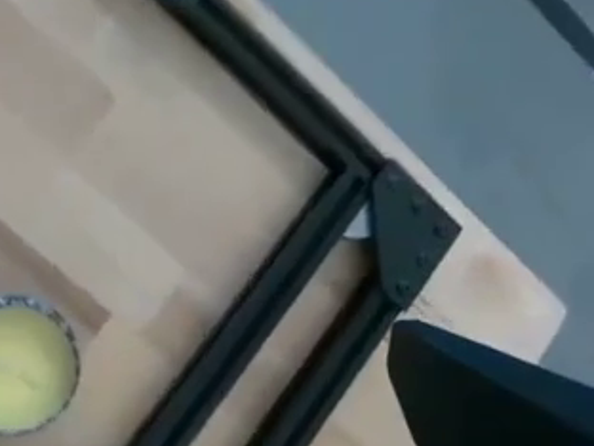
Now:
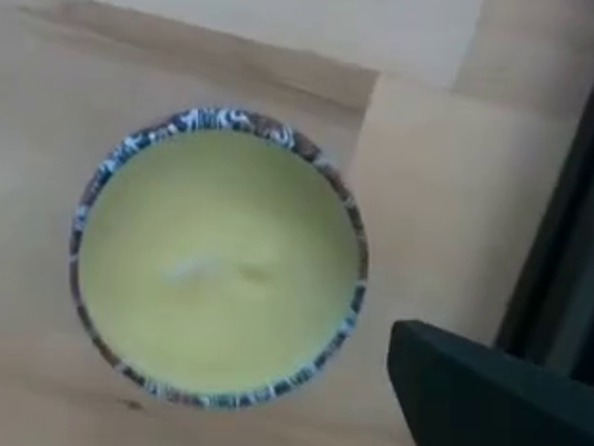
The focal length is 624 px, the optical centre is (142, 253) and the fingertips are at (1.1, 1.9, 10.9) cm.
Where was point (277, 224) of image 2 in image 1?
[47, 364]
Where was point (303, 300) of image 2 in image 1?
[44, 399]
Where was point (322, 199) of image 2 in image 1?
[67, 358]
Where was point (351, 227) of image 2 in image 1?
[74, 373]
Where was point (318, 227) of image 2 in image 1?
[62, 371]
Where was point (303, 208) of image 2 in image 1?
[61, 360]
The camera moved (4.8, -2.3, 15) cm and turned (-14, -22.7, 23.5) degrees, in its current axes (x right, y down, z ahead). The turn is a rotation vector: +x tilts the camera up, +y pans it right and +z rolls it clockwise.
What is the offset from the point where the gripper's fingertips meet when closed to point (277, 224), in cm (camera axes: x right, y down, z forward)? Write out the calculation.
In image 1: (47, 364)
Lens distortion: small, but the parallax is too slight for a reliable depth
Depth ≈ 12.4 cm
Right of the camera = (x − centre x) × depth ÷ focal length = (277 − 142) × 12.4 ÷ 624 = 2.7 cm
Down from the camera = (y − centre y) × depth ÷ focal length = (224 − 253) × 12.4 ÷ 624 = -0.6 cm
Offset = (right, down, depth) − fingertips = (2.7, -0.6, 12.4) − (1.1, 1.9, 10.9) = (1.6, -2.5, 1.5) cm
Would the fingertips close on that exact spot? no
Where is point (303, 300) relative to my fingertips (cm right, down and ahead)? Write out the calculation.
In image 1: (44, 399)
Lens distortion: small
With the camera's turn undone = (44, 399) rotated by (14, 22.7, -23.5) degrees = (324, 224)
Disparity in y = 224 − 300 = -76 px
Pixels from centre = 224 − 253 = -29 px
Depth = (focal length × move down − pixels from centre × move ahead) ÷ disparity = (624 × (-2.3) − (-29) × 15) ÷ (-76) = (-1435.2 − (-435)) ÷ (-76) = -1000.2 ÷ (-76) = 13.2 cm
Right of the camera = (x − centre x) × depth ÷ focal length = (303 − 142) × 13.2 ÷ 624 = 3.4 cm
Down from the camera = (y − centre y) × depth ÷ focal length = (300 − 253) × 13.2 ÷ 624 = 1.0 cm
Offset = (right, down, depth) − fingertips = (3.4, 1.0, 13.2) − (1.1, 1.9, 10.9) = (2.3, -0.9, 2.3) cm
Would the fingertips close on that exact spot? no
